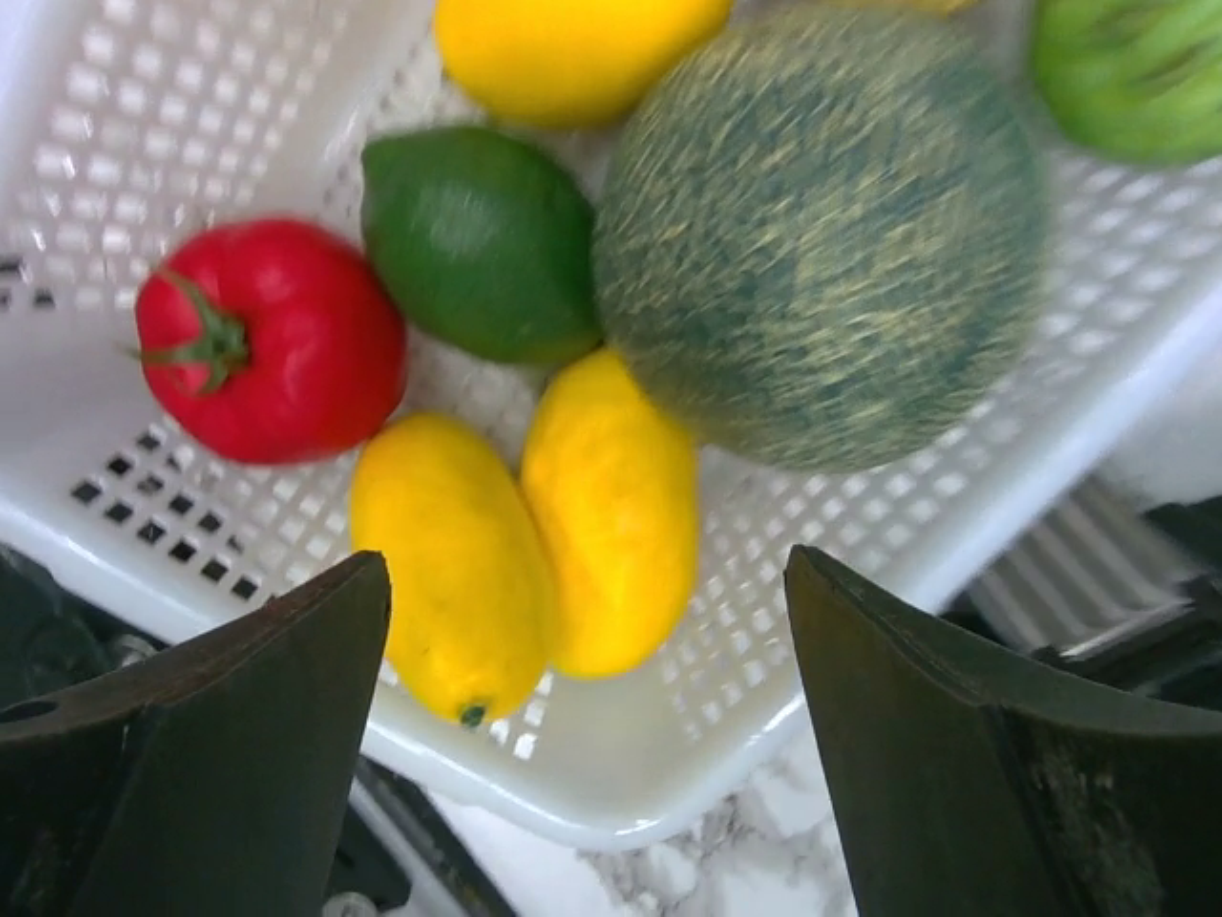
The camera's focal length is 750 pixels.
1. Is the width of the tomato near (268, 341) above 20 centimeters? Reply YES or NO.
NO
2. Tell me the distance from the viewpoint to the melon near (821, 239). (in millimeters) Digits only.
153
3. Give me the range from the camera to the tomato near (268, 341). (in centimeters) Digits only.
21.3
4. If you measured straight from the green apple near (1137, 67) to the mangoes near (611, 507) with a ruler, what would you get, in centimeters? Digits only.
17.2
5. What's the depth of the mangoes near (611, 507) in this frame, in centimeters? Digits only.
23.8
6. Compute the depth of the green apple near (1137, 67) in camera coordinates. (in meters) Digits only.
0.165
